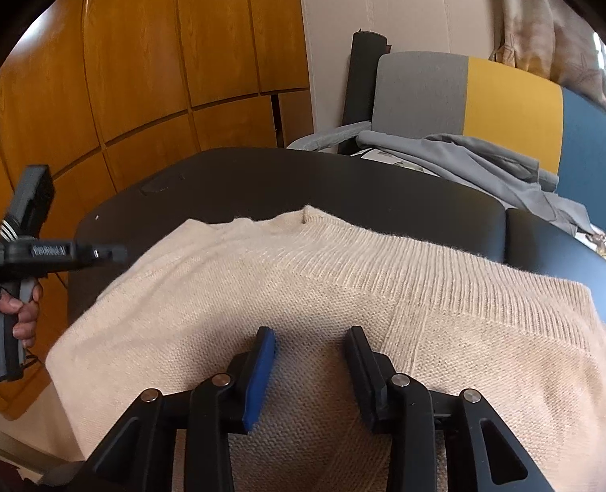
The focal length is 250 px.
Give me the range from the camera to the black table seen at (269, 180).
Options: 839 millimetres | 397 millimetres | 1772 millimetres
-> 397 millimetres
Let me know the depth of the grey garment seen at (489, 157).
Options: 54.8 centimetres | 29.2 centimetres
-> 54.8 centimetres
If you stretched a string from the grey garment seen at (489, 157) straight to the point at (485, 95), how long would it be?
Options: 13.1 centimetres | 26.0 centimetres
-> 26.0 centimetres
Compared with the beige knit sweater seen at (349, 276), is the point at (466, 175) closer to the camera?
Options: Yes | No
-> No
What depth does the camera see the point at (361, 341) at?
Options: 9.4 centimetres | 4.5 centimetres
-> 9.4 centimetres
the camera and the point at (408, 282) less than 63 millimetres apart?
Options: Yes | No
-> No
